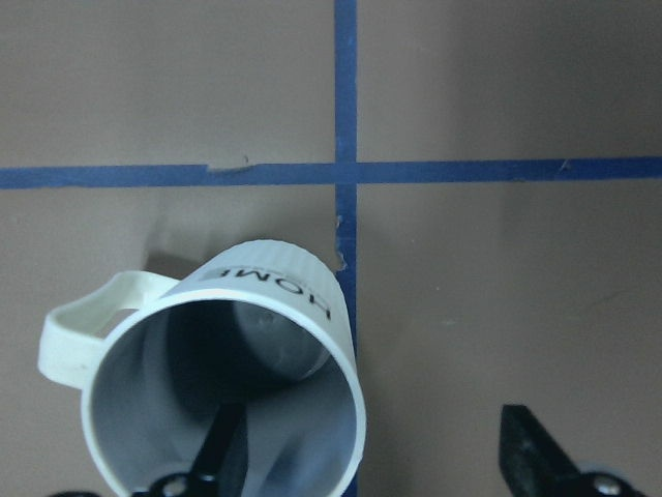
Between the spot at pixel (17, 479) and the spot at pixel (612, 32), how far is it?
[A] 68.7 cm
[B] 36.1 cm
B

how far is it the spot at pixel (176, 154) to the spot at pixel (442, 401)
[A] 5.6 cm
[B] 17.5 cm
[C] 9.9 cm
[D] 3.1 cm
B

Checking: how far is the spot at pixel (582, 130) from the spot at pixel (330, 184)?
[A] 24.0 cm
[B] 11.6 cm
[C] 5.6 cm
B

